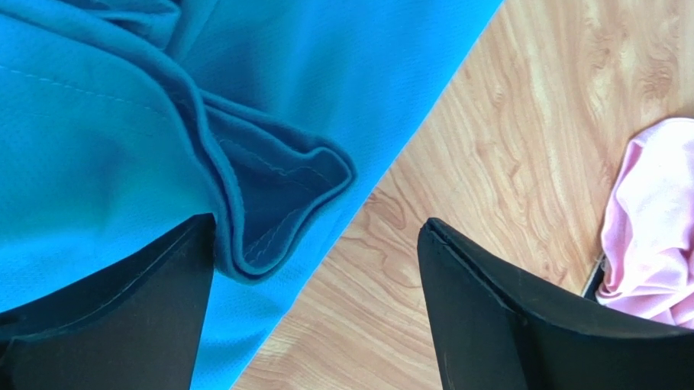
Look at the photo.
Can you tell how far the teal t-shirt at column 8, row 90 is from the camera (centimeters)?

From the viewpoint of this photo, the teal t-shirt at column 8, row 90 is 11.4 cm away.

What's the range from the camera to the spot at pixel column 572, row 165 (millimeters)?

Measured from the camera, the spot at pixel column 572, row 165 is 312 mm away.

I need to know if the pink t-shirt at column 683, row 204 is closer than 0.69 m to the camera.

yes

